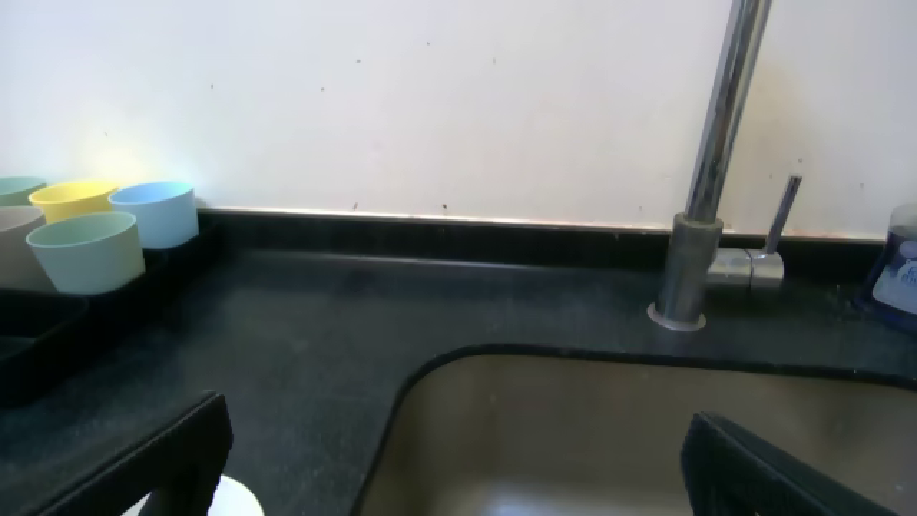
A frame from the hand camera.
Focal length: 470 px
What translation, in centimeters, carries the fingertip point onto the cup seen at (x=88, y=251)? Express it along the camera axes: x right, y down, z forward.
[-29.5, -4.3, 27.5]
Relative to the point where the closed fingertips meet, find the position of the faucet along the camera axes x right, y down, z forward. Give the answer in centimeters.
[19.9, -3.2, 28.0]
